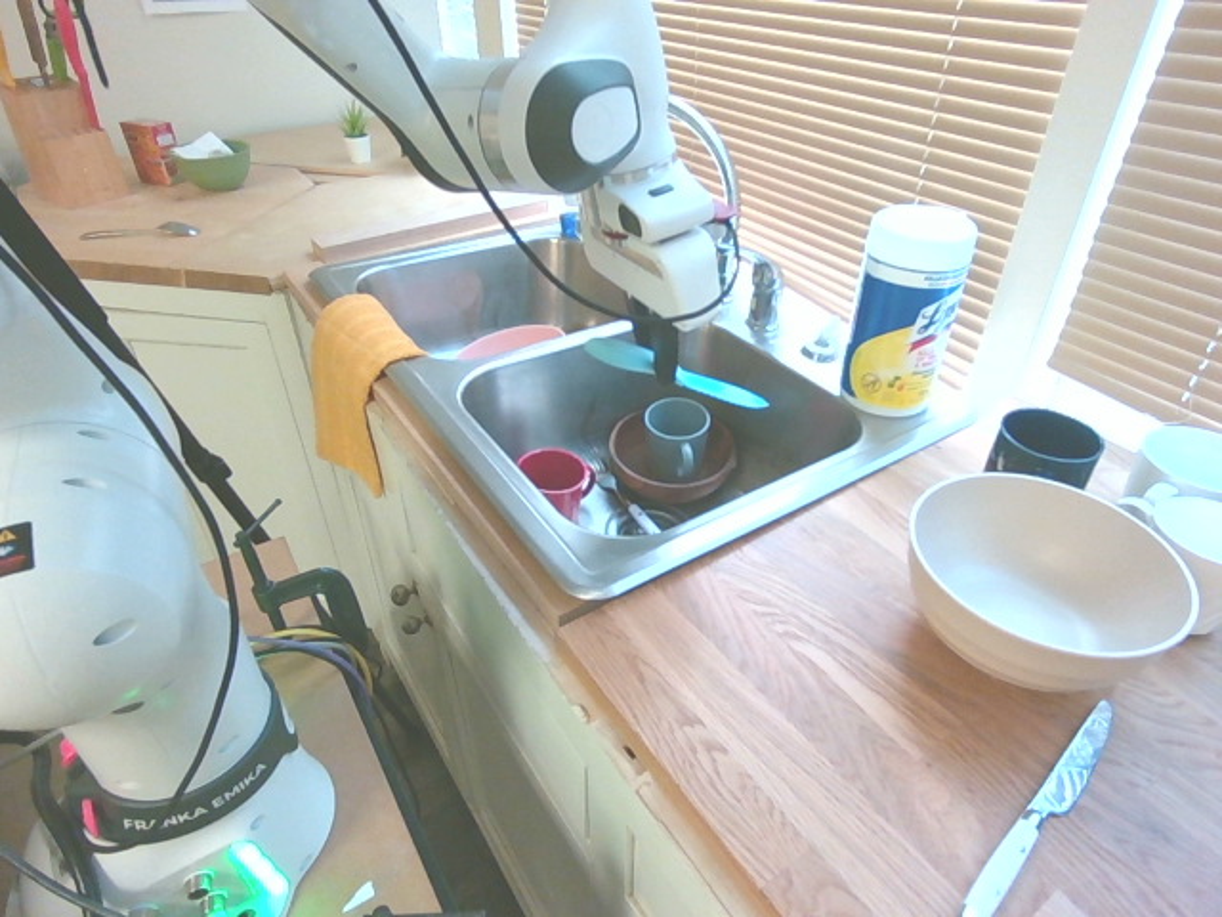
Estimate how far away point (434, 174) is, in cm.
58.3
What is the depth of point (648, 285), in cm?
66.1
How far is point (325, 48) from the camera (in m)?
0.47
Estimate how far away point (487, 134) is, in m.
0.52
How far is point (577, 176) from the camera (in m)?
0.52
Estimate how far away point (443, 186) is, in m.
0.60
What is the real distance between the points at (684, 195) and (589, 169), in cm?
9.9
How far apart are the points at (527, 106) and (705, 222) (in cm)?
17.5
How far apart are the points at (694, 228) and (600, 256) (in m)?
0.16
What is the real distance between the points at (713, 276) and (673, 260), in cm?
3.9
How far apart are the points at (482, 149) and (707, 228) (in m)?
0.18
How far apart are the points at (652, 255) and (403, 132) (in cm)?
21.4
